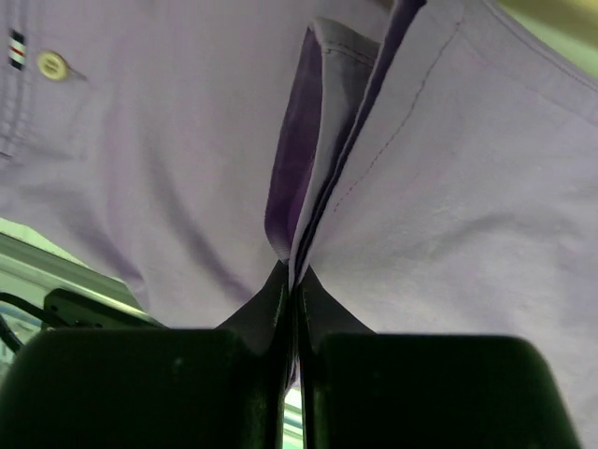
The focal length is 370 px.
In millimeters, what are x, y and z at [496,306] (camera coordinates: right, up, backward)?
(135, -55, -250)

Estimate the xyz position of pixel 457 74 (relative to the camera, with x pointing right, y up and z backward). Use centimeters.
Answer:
(7.9, 7.7, -18.4)

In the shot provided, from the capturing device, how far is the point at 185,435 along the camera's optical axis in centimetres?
2.9

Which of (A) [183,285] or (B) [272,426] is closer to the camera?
(B) [272,426]

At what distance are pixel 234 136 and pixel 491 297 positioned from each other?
199 mm

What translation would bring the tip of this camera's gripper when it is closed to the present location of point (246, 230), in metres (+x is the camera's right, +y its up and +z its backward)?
(-0.031, 0.016, -0.088)

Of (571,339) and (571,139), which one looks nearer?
(571,139)

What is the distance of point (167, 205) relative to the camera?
23.6 cm

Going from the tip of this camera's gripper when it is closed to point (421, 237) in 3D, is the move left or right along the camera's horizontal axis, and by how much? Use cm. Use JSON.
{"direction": "right", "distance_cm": 7.9}

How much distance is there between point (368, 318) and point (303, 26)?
193 millimetres

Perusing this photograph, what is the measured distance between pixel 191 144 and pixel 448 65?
0.484 ft

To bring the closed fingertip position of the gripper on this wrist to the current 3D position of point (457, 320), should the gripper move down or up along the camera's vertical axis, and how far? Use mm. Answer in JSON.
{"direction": "down", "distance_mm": 48}

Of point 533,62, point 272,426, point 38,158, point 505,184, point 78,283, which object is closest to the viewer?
point 272,426

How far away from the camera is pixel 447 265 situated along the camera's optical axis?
0.239 metres

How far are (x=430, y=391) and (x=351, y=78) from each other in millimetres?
157

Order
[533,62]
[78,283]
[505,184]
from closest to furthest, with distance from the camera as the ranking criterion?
[533,62] → [505,184] → [78,283]

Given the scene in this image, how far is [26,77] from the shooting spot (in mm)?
212

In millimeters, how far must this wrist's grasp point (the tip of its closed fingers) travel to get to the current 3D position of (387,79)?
105

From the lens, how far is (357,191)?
0.205 m

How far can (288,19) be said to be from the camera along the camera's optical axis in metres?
0.180

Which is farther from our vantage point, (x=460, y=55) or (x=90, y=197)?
(x=90, y=197)

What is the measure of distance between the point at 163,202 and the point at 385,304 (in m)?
0.166

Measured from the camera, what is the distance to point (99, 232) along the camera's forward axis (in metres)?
0.249

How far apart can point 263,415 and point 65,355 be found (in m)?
0.038

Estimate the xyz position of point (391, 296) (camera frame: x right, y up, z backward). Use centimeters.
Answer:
(6.3, -4.8, -25.5)

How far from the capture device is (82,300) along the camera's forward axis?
12.26 inches

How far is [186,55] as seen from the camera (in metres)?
0.196
